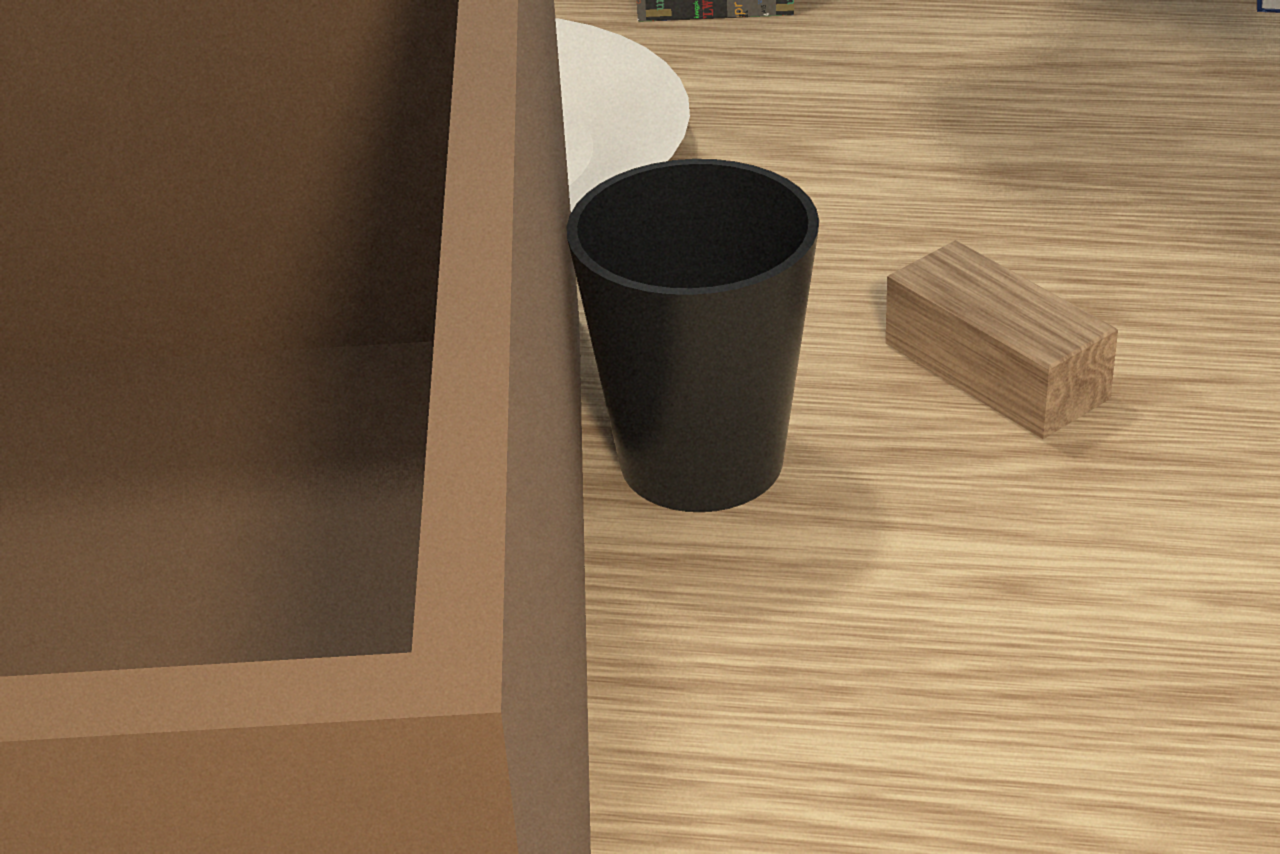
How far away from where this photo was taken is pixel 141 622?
59.6cm

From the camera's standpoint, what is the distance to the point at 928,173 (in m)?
0.772

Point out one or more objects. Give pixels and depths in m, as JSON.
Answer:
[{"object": "block", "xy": [1000, 338], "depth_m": 0.642}]

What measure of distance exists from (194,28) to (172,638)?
0.589ft

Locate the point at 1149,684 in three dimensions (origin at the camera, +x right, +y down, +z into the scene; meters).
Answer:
(0.134, 0.068, 0.562)

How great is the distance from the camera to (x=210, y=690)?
0.862 feet

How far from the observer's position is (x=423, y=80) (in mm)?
639

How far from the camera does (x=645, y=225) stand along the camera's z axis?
627mm

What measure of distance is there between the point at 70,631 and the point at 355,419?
11.6 centimetres

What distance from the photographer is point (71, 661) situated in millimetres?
585

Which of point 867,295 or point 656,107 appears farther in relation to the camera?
point 656,107

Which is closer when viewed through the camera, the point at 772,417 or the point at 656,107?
the point at 772,417

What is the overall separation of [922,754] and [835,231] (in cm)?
24.9

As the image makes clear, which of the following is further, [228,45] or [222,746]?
[228,45]

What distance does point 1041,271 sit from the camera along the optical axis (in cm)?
71.8

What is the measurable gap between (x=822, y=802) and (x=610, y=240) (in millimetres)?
179

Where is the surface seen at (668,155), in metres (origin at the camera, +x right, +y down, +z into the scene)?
(0.010, -0.096, 0.754)

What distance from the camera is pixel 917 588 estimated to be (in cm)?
59.6
